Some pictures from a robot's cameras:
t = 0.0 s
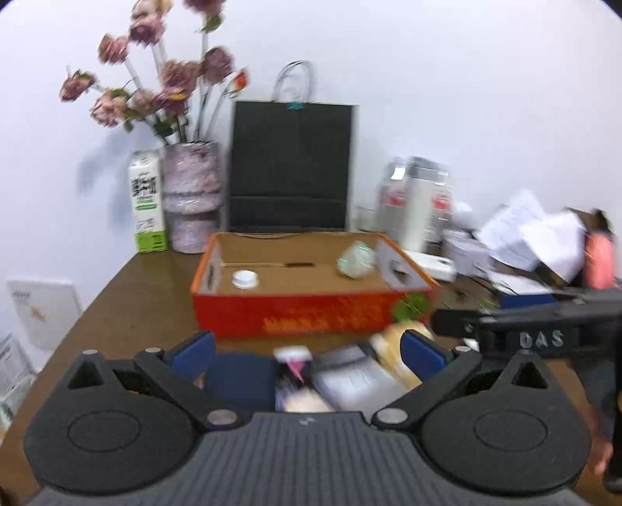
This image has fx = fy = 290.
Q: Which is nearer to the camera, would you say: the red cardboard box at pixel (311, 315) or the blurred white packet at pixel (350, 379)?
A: The blurred white packet.
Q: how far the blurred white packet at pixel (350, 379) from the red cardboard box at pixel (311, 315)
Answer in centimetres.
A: Around 11.8 cm.
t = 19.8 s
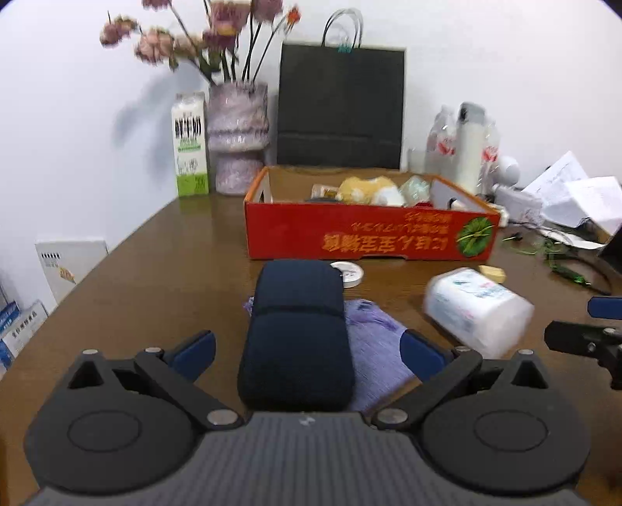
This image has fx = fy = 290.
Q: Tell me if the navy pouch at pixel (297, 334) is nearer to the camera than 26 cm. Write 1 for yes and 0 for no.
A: 1
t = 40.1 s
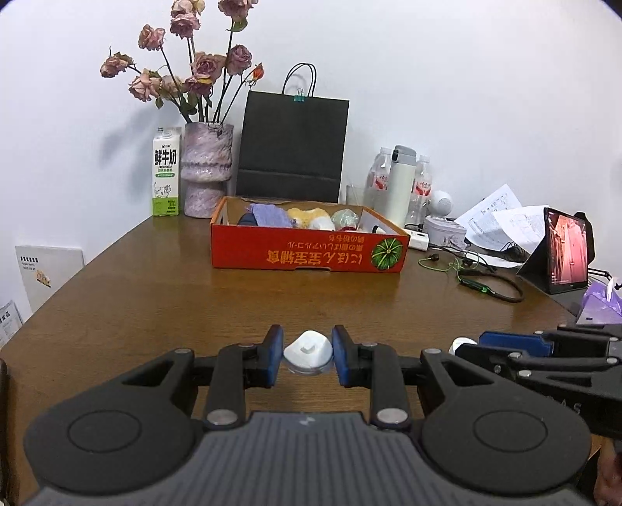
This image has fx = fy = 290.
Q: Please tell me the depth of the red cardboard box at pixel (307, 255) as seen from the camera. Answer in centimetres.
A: Around 45.7 cm.
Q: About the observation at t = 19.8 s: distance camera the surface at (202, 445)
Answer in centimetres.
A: Around 4.7 cm.
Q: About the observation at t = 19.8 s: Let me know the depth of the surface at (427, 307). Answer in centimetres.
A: Around 24.5 cm.
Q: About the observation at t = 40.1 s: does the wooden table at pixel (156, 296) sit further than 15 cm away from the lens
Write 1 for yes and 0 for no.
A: 1
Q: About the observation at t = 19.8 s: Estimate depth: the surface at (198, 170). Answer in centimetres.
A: Around 58.3 cm.
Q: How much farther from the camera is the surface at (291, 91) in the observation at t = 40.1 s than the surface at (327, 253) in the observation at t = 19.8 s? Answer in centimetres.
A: 36.6 cm.
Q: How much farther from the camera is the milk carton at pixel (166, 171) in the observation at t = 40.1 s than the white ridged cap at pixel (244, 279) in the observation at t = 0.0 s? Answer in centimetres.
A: 16.6 cm.
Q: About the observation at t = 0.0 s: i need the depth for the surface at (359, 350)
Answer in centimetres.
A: Around 29.1 cm.
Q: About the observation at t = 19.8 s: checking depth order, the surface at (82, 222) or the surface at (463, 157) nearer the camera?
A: The surface at (463, 157).
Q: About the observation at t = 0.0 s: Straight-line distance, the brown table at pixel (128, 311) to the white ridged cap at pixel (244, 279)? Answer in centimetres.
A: Around 20.8 cm.
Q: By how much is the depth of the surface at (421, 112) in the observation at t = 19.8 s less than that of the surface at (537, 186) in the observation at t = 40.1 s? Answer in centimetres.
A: 26.5 cm.
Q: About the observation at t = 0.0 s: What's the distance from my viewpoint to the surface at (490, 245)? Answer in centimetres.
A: Around 71.7 cm.
